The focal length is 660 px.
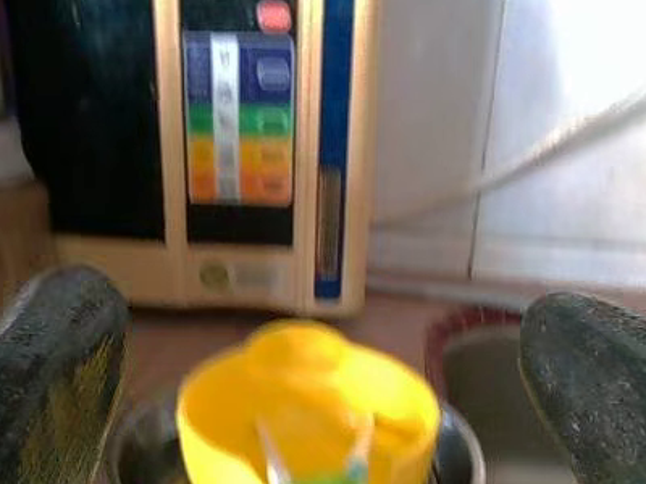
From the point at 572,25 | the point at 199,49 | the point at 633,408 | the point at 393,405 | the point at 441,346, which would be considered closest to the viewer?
the point at 633,408

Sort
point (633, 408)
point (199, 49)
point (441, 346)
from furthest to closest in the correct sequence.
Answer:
point (441, 346)
point (199, 49)
point (633, 408)

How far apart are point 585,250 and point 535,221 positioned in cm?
5.2

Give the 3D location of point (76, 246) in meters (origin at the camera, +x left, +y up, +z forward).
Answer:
(0.171, -0.003, 0.441)

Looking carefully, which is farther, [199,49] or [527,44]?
[527,44]

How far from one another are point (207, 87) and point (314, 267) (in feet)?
0.44

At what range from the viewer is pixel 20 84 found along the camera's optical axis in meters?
0.42

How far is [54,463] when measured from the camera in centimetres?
6.9

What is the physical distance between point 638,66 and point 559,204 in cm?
12.4

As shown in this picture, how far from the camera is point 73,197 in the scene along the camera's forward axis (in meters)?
0.43

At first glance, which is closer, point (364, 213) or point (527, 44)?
point (364, 213)

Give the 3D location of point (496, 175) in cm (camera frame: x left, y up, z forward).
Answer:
(-14.9, 5.8, 57.2)

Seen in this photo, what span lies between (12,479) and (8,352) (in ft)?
0.05

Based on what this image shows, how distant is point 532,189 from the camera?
1.892 feet

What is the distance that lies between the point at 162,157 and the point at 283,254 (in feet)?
0.33

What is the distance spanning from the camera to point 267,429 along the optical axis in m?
0.28

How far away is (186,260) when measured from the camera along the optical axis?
0.44 m

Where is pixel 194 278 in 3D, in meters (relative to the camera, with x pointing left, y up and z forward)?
(0.089, -0.025, 0.442)

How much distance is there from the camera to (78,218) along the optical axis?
0.44 metres

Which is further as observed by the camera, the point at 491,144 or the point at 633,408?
the point at 491,144

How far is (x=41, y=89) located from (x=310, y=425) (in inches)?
10.97

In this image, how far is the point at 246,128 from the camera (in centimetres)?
41.2

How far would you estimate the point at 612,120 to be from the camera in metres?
0.56
